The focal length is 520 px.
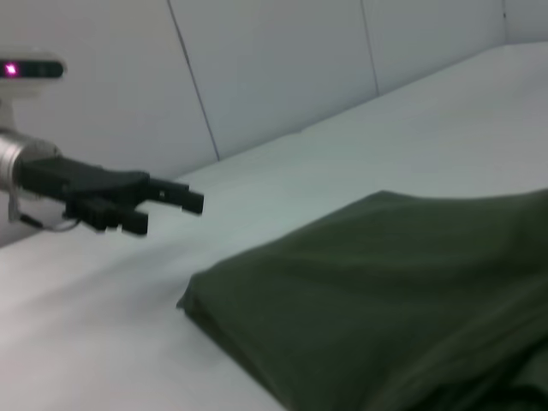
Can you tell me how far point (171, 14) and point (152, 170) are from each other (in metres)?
0.267

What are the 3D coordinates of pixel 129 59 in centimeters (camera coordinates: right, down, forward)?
(-24.6, -24.3, 86.2)

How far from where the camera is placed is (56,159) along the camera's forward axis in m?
0.512

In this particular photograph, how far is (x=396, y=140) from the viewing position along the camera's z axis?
0.763 meters

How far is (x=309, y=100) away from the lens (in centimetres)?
103.4

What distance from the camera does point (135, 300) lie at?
0.509 meters

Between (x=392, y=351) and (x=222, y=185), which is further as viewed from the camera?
(x=222, y=185)

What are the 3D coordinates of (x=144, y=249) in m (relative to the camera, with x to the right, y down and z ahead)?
(-0.164, 0.052, 0.631)

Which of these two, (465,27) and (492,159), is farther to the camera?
(465,27)

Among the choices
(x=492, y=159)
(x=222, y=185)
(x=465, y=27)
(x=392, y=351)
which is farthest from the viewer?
(x=465, y=27)

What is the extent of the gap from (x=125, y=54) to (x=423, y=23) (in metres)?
0.641

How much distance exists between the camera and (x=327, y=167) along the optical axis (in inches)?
28.95

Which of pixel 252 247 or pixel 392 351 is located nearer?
pixel 392 351

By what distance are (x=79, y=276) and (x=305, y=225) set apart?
0.897ft

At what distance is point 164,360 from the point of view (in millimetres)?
395

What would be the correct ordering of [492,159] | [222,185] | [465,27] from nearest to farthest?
[492,159]
[222,185]
[465,27]

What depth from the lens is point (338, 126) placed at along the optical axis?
94.8 cm

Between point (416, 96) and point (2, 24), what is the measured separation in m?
0.713

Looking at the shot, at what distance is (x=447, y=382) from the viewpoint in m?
0.287

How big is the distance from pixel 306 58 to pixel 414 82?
0.263 m

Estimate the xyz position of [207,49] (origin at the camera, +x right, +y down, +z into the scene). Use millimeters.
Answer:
(-126, -278, 919)

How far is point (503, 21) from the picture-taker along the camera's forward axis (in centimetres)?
122.9

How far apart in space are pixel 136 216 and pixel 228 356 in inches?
6.18
